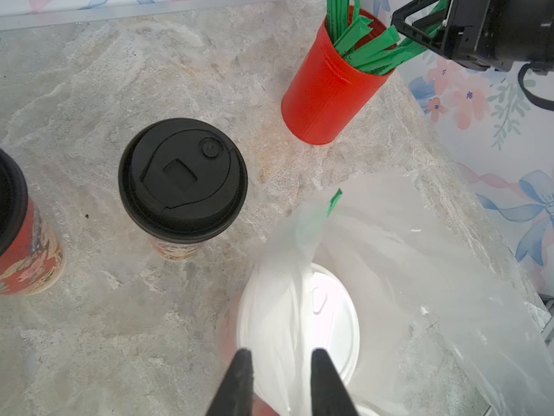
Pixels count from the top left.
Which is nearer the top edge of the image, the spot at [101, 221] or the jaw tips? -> The spot at [101, 221] is closer to the top edge than the jaw tips.
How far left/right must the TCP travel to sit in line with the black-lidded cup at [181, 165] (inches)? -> About 2.8 inches to the left, I think.
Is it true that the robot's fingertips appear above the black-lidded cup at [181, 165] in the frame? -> No.
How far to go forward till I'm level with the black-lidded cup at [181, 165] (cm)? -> Approx. 13.2 centimetres.
